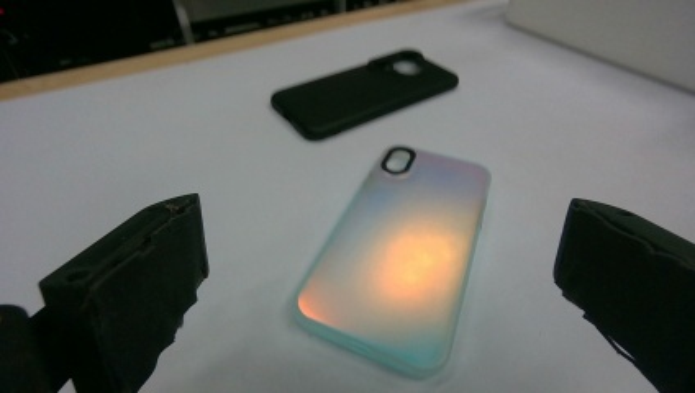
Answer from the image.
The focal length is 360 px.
will need to grip the case near (402, 262), how wide is it
Answer in a sentence. The width across the case near (402, 262) works out to 77 millimetres.
depth from camera for the case near (402, 262)
Answer in a sentence. The case near (402, 262) has a depth from the camera of 193 millimetres.
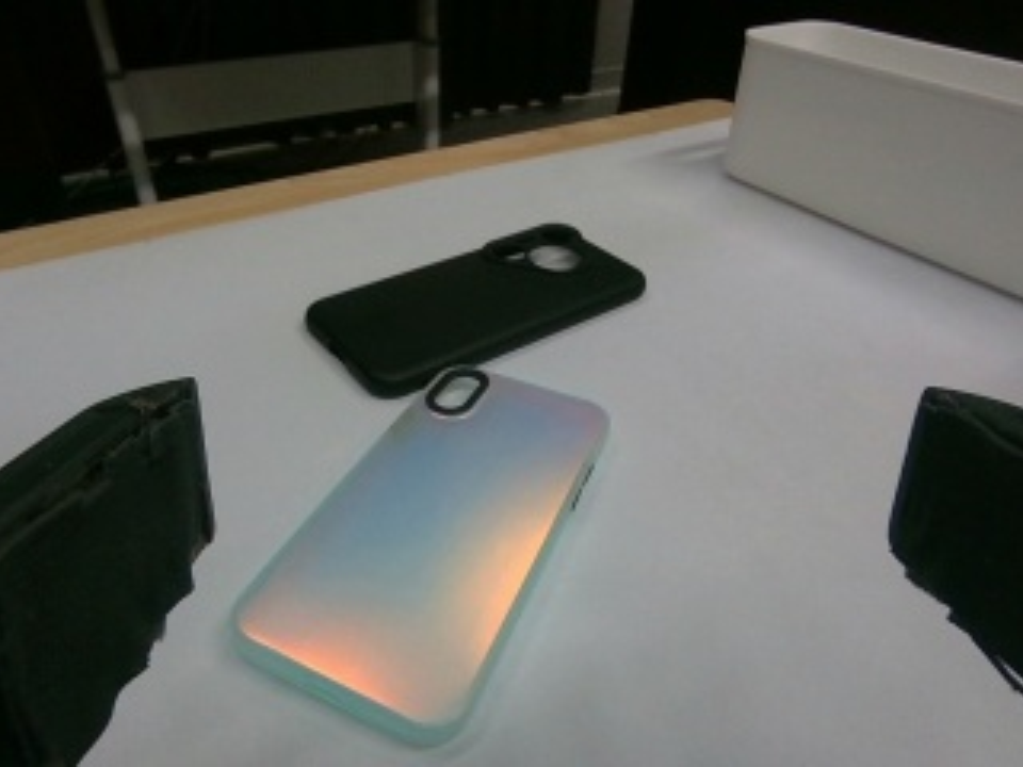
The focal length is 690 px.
will need to grip the iridescent phone case near (433, 554), how wide is it
Answer in a sentence. The width across the iridescent phone case near (433, 554) works out to 75 millimetres.
depth from camera for the black phone case near (481, 302)
Answer in a sentence. The black phone case near (481, 302) has a depth from the camera of 333 millimetres.
